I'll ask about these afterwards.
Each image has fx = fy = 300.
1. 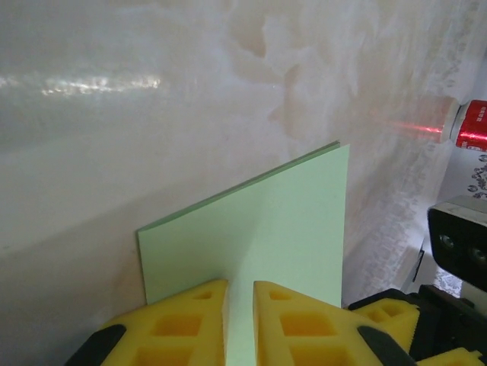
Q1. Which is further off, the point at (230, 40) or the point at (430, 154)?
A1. The point at (430, 154) is the farther one.

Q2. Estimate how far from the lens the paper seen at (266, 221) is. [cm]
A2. Close to 10.3 cm.

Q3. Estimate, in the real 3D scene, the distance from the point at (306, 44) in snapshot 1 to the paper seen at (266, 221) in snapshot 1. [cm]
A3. 5.8 cm or so.

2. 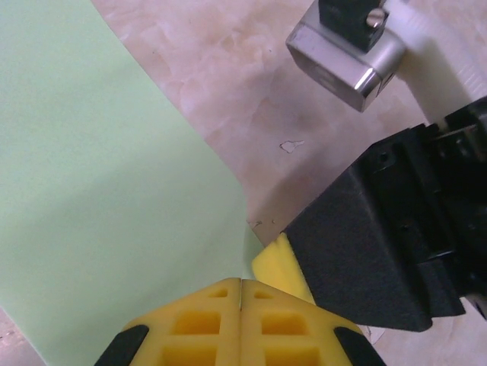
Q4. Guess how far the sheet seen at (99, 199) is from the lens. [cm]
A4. Around 13.1 cm.

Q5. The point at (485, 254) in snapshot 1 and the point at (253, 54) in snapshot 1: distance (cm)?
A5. approx 15.9 cm

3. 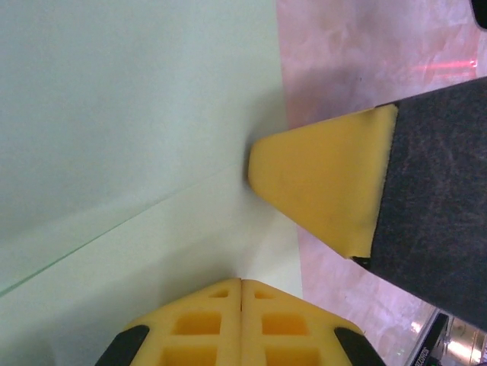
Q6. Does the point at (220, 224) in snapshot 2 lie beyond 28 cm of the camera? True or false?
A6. False

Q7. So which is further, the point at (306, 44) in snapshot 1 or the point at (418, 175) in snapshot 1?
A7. The point at (418, 175) in snapshot 1 sits farther back.

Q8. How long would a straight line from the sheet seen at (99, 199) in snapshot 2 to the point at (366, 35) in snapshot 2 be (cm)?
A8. Just about 12.3 cm.

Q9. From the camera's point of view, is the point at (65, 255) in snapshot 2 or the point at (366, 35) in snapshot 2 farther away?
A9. The point at (65, 255) in snapshot 2, by depth.

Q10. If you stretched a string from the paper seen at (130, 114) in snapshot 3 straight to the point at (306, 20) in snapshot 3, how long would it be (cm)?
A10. It comes to 6.9 cm.

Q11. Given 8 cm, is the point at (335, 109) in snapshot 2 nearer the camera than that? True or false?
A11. False

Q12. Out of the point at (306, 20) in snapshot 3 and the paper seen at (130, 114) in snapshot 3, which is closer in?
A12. The paper seen at (130, 114) in snapshot 3 is closer.

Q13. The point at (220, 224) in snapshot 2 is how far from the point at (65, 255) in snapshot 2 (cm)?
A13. Straight line: 6.9 cm.

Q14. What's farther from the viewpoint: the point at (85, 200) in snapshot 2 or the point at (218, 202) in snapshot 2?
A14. The point at (218, 202) in snapshot 2, I'd say.

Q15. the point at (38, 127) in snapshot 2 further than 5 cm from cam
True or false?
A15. True

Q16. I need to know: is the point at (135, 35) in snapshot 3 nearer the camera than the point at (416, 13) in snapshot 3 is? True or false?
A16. True

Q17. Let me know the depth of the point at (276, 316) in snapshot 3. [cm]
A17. Depth: 7.2 cm.

